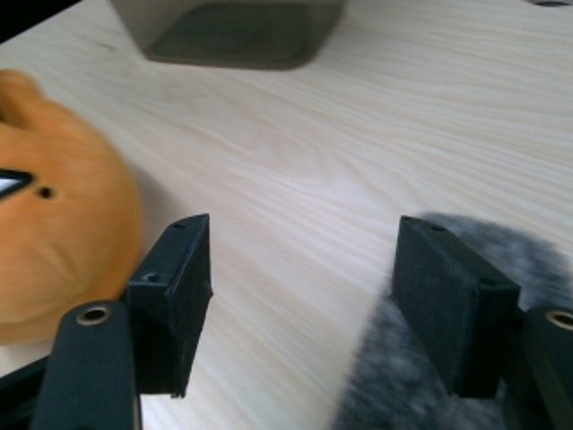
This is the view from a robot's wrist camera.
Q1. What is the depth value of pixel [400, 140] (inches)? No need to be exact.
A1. 10

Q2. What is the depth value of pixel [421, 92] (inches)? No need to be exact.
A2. 11

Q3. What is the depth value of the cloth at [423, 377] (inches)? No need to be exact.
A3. 6

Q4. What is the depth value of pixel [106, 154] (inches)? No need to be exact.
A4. 7

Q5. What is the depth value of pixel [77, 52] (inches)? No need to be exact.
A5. 18

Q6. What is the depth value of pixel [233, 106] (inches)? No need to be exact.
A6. 13

